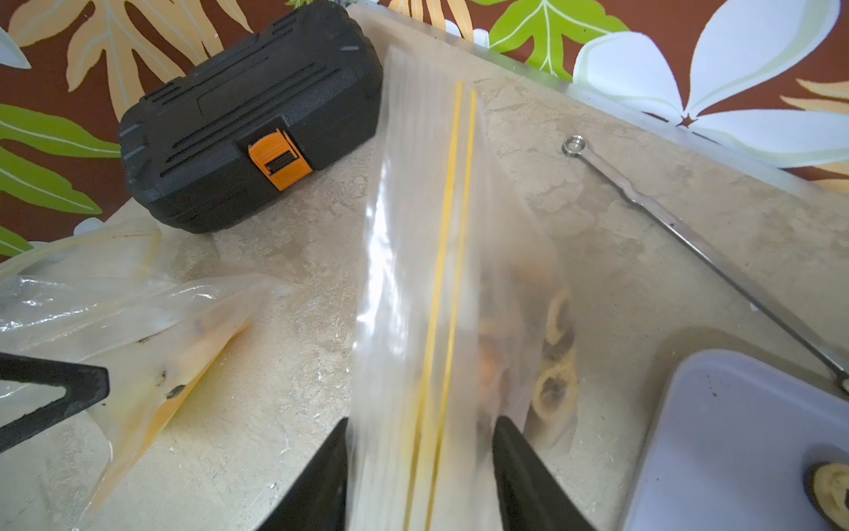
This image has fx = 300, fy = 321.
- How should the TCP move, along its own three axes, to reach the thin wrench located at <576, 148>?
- Right 0.137 m / up 0.055 m / forward 0.224 m
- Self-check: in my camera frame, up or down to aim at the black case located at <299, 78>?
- Up
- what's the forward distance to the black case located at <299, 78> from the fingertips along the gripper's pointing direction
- ~0.238 m
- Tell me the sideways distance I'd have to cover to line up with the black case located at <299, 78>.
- Left 0.111 m
